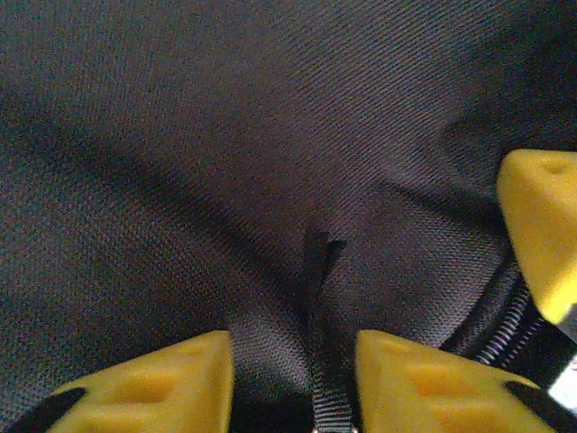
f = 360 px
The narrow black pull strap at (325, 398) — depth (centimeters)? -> Approx. 9.3 centimeters
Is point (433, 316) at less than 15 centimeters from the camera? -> Yes
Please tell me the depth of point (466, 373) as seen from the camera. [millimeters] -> Approx. 68 millimeters
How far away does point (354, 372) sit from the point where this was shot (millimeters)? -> Approx. 97 millimeters
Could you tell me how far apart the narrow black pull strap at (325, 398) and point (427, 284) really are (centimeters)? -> Approx. 4.6 centimeters
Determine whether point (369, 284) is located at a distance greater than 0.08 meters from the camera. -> Yes
